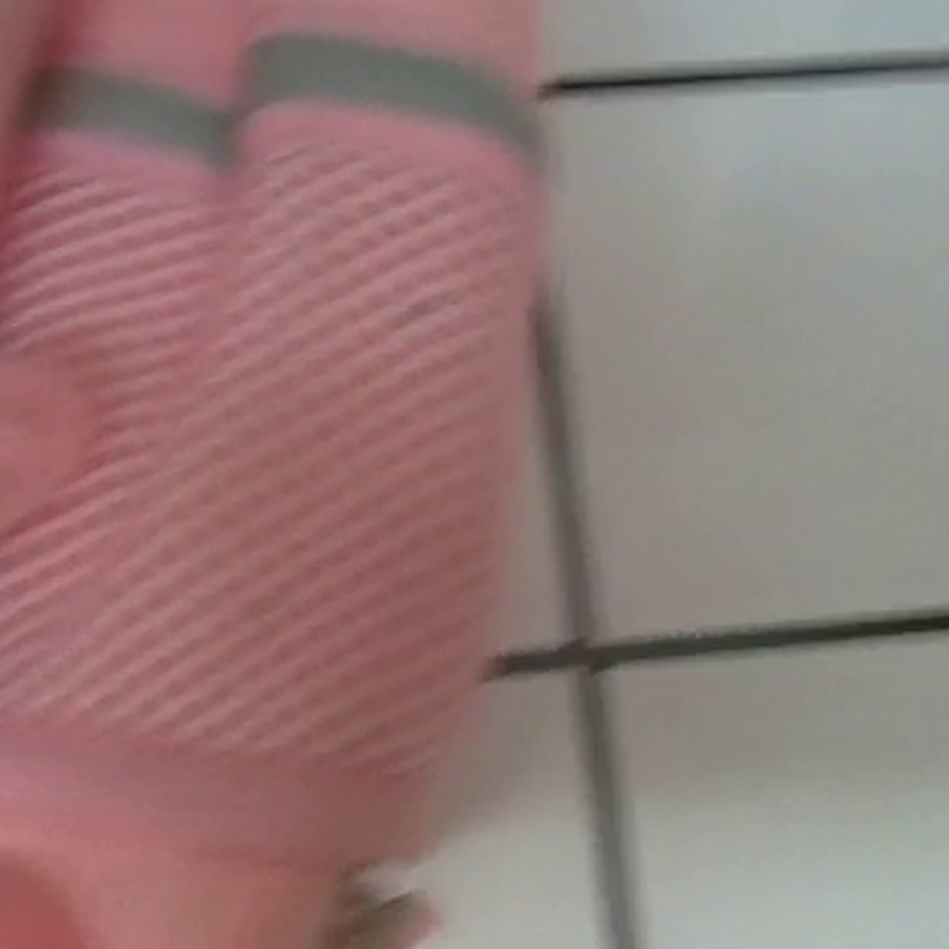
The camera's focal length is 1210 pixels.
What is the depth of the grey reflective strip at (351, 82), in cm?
14.3
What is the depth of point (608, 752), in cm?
18.5
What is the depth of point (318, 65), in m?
0.14
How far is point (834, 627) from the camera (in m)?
0.19
